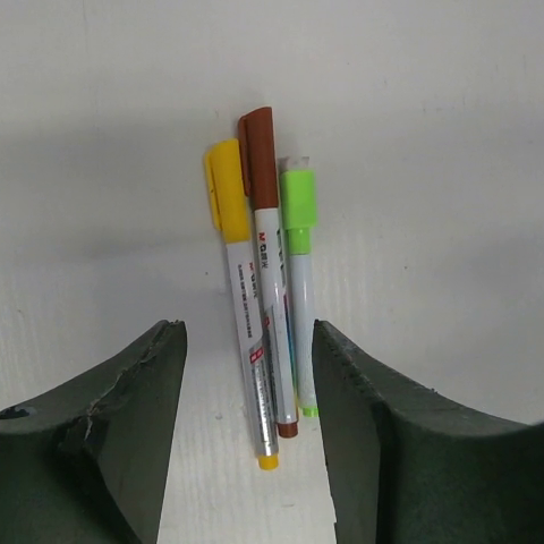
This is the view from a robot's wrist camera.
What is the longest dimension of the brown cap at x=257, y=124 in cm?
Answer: 3.9
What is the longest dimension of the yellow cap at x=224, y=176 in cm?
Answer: 4.0
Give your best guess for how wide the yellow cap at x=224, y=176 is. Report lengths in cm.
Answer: 1.5
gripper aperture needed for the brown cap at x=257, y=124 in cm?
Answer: 1.3
